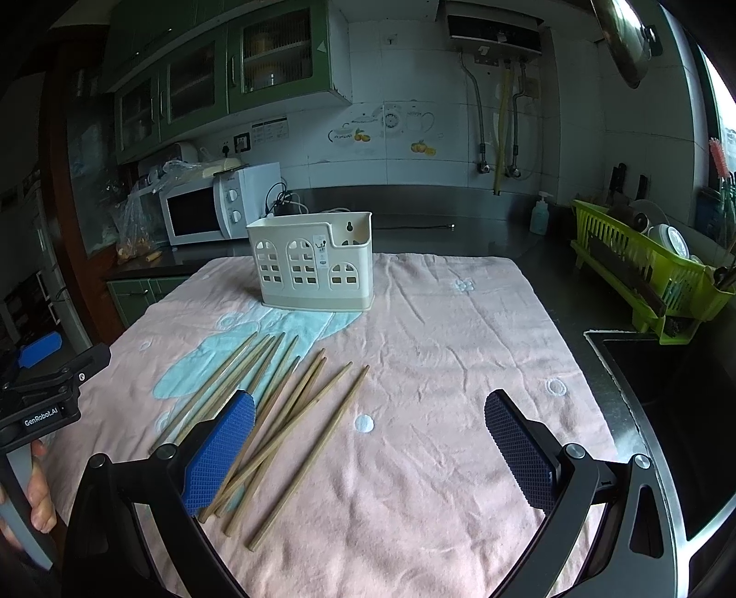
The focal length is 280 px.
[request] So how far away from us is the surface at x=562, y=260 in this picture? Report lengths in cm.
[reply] about 66.7cm
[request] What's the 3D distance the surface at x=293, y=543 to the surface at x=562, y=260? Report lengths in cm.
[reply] about 86.6cm
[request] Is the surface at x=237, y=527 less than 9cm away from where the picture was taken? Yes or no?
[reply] no
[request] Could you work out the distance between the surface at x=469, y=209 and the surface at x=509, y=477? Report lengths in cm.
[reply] about 106.8cm
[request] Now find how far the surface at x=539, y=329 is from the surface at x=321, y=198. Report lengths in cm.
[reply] about 101.4cm
